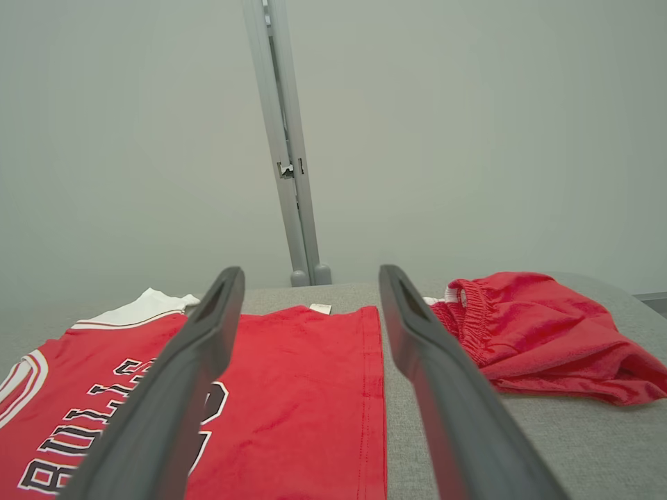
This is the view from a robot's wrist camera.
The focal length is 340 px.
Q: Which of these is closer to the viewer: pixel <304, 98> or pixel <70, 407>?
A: Pixel <70, 407>.
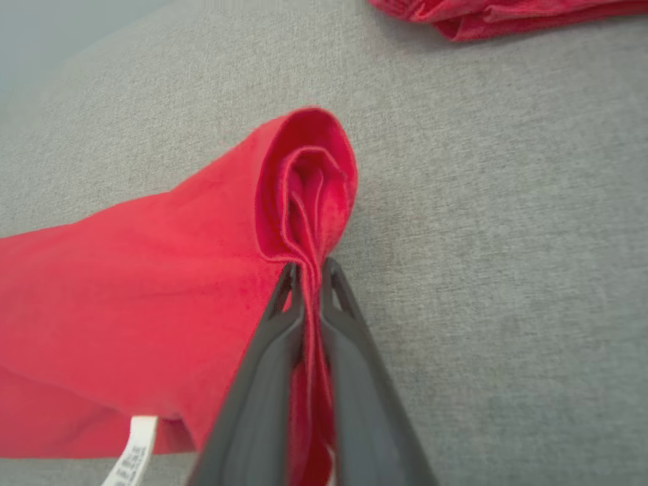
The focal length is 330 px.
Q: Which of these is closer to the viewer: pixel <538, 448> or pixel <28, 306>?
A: Pixel <538, 448>.
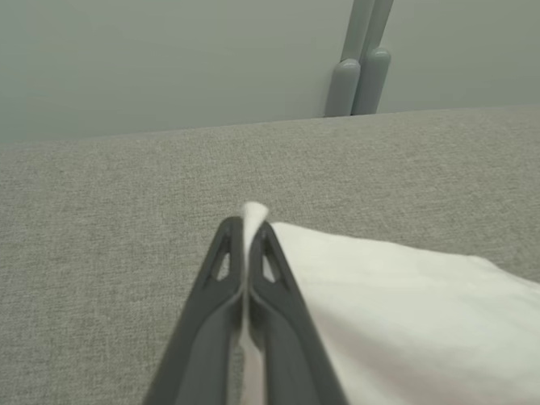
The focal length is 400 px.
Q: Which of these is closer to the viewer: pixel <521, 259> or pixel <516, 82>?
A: Pixel <521, 259>.
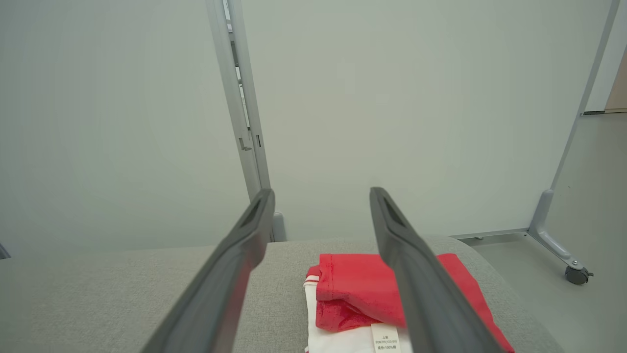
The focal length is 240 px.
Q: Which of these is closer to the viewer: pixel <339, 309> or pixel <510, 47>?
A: Pixel <339, 309>.
